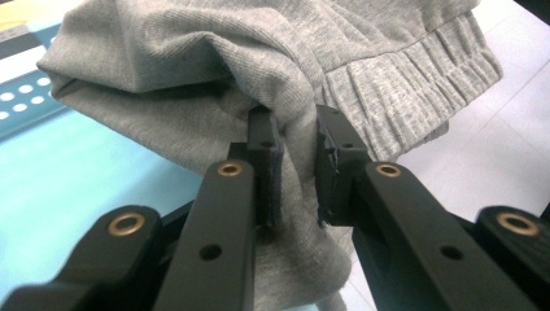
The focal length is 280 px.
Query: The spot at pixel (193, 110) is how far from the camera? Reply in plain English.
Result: 10.8 centimeters or so.
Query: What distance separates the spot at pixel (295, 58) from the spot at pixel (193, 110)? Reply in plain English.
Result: Straight line: 4.3 centimeters.
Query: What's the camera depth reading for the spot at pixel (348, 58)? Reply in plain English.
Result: That's 13.2 centimeters.
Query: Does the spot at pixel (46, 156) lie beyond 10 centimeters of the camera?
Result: Yep.
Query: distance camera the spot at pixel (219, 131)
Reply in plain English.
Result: The depth is 10.7 centimeters.
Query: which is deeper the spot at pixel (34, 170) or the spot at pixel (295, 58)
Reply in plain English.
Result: It would be the spot at pixel (34, 170).
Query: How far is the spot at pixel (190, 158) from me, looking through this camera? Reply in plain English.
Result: It's roughly 10.3 centimeters from the lens.
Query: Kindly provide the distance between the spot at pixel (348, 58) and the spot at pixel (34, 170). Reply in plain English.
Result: ~28.4 centimeters
